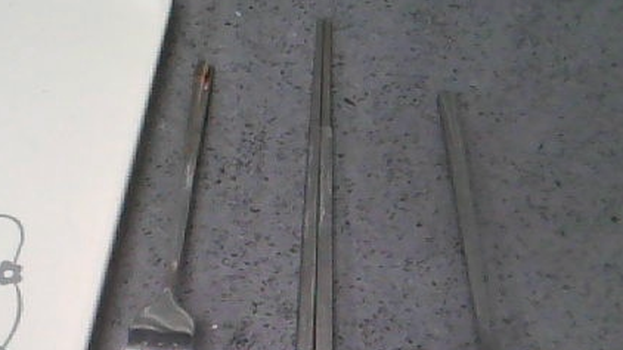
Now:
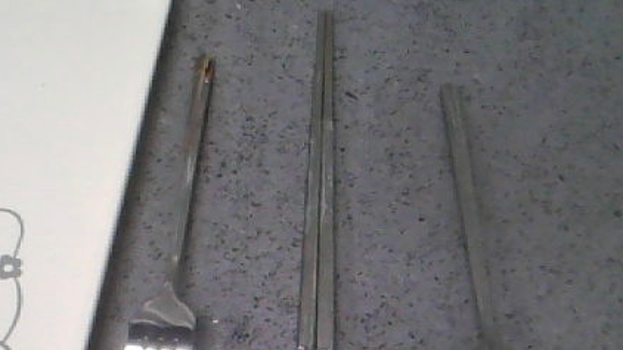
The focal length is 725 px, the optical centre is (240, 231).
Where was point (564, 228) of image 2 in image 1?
[561, 233]
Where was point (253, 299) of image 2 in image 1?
[251, 304]
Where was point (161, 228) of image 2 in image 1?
[161, 234]
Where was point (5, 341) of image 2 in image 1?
[5, 347]
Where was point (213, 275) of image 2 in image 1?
[212, 281]
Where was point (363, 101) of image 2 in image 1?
[361, 107]
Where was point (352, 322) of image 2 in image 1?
[350, 328]
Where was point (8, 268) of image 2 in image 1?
[8, 273]
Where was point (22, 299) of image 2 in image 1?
[22, 304]
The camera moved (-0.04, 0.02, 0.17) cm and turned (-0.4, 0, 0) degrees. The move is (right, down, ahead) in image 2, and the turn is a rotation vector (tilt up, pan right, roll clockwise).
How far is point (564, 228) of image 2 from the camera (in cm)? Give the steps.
In image 1: (561, 233)
Lens distortion: small
Corrected for the turn = (561, 233) rotated by (0.4, 0, 0) degrees = (561, 228)
Parallax in x = 561 − 564 = -3 px, too small to triangulate
Estimated depth ≈ 30.2 cm
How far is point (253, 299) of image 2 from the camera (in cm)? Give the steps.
In image 1: (251, 304)
Lens distortion: small
Corrected for the turn = (251, 304) rotated by (0.4, 0, 0) degrees = (251, 299)
Parallax in x = 251 − 253 = -2 px, too small to triangulate
Estimated depth ≈ 28.4 cm
